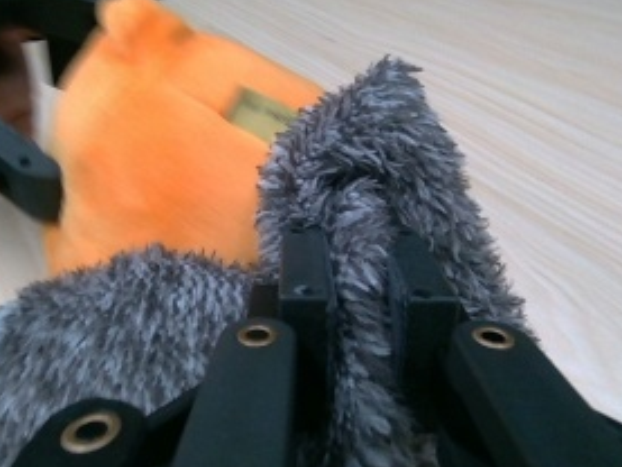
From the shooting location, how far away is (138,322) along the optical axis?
0.312ft

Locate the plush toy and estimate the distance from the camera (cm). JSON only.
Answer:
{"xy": [160, 144], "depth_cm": 14.3}

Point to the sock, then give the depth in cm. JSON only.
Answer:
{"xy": [362, 156], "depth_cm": 10.7}

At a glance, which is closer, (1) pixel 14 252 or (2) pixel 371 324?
(2) pixel 371 324

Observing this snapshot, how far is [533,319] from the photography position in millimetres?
197

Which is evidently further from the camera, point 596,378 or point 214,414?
point 596,378

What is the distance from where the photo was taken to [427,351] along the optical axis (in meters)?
0.076

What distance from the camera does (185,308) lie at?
97mm

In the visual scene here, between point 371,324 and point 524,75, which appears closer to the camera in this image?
point 371,324

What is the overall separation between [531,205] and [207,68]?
0.563ft

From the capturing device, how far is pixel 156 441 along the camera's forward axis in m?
0.064

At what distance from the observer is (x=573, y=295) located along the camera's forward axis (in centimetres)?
20.3

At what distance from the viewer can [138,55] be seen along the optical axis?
14.7 centimetres

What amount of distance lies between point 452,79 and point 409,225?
26.6cm

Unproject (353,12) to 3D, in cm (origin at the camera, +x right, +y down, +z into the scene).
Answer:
(3.8, -19.9, 43.4)

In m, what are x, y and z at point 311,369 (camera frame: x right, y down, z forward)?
(0.000, 0.021, 0.076)

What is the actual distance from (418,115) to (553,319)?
0.123 metres

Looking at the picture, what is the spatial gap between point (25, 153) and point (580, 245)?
8.65 inches

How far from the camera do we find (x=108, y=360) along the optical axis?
0.090 metres
